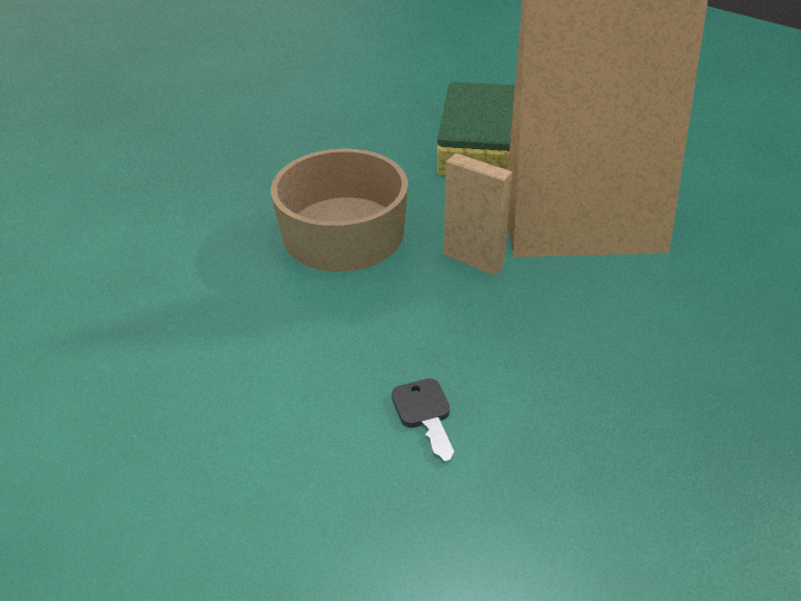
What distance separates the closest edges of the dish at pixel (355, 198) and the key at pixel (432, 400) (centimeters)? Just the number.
8
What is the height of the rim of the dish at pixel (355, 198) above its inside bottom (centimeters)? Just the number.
3
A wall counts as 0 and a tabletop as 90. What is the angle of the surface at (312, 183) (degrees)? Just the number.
5
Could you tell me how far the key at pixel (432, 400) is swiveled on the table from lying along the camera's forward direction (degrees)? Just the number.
17
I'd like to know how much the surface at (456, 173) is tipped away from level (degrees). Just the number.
90
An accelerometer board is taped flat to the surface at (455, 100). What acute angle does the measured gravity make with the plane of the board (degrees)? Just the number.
90
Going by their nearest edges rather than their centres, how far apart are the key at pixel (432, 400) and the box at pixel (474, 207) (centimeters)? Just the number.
8
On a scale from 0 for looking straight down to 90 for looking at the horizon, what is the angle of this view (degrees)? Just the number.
48
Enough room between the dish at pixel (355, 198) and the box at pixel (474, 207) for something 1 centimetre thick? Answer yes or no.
yes
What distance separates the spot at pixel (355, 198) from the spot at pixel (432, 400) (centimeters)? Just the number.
15
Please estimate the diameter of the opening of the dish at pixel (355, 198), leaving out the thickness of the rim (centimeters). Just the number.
6
